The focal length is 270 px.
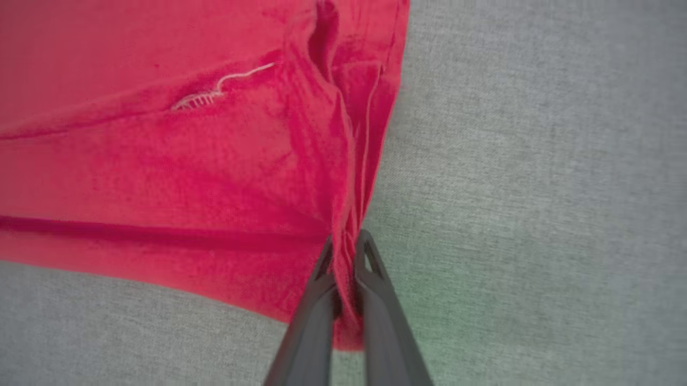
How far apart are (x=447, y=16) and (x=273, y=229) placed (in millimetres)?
130

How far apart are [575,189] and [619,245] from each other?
3.1 cm

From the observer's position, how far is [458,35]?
0.410 feet

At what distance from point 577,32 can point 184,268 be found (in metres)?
0.215

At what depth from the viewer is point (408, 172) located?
119 mm

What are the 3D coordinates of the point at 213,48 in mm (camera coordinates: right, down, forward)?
(-61, -68, 124)

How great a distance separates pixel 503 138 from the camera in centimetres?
11.8

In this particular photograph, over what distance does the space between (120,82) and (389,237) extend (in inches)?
5.85

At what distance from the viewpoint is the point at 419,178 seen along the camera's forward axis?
118mm

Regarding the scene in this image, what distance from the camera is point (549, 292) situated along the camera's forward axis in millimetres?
112

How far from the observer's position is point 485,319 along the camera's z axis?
0.113 m

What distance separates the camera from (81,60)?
0.128 metres

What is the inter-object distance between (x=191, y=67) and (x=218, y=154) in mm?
46

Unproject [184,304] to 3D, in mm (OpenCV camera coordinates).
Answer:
(-73, 52, 120)

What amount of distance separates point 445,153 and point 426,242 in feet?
0.133

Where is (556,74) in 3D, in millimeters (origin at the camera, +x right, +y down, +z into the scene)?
(101, -56, 121)

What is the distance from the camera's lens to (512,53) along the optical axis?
0.404ft

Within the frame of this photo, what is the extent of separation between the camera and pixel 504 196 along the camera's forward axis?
0.116 m
